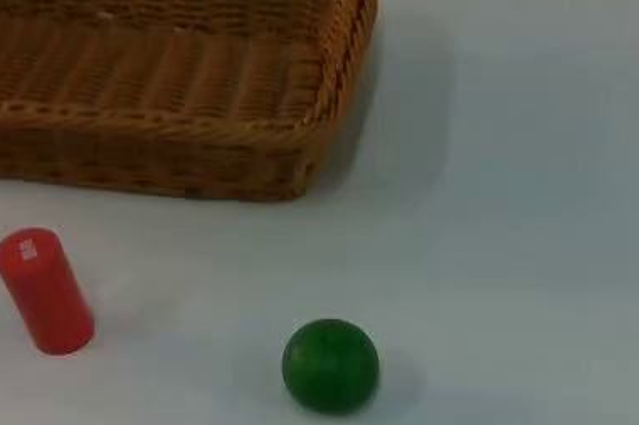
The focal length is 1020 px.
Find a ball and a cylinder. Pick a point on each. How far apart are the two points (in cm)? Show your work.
Ball: at (330, 368), depth ≈ 44.7 cm
Cylinder: at (46, 294), depth ≈ 46.5 cm
Gap in the image plane ≈ 13.3 cm
Depth gap = 46.5 - 44.7 = 1.8 cm
Straight-line distance = √(gap in the image plane² + depth gap²) = √(13.3² + 1.8²) = 13.4 cm
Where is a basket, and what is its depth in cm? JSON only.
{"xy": [126, 54], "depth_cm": 65.3}
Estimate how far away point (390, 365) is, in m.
0.49
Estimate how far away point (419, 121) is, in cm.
61.0
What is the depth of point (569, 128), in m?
0.61
